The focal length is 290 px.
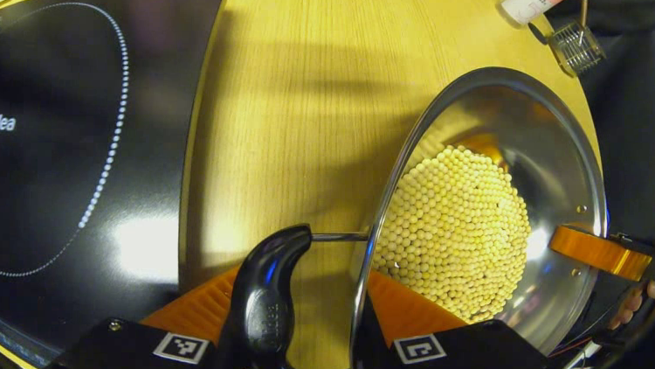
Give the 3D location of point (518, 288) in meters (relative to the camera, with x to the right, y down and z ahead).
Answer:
(0.167, 0.107, 0.184)

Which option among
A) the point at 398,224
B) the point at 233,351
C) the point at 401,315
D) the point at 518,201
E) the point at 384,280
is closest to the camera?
the point at 233,351

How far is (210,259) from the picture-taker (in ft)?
0.47

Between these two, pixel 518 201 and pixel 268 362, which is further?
pixel 518 201

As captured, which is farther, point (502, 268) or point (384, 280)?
point (502, 268)

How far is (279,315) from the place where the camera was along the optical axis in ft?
0.31

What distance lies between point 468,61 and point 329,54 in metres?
0.16

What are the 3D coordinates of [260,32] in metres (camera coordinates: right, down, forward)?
(-0.046, -0.122, 0.167)

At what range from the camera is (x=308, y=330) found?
15.2 cm

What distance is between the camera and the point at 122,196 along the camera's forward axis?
89 mm

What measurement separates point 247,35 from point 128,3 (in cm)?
9.0

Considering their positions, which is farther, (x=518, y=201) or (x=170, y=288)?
(x=518, y=201)

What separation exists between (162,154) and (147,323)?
75 millimetres

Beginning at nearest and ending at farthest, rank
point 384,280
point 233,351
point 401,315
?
point 233,351, point 401,315, point 384,280

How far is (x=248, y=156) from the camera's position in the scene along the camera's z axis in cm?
15.5

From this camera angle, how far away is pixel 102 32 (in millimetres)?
86

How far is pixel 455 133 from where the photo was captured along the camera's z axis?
0.566ft

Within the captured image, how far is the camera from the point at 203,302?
94 millimetres

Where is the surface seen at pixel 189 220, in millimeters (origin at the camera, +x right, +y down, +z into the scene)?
(-75, 24, 140)

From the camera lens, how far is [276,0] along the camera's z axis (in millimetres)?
175

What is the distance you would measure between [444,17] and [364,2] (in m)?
0.10

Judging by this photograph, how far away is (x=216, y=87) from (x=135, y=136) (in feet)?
0.25

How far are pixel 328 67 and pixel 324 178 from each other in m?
0.09
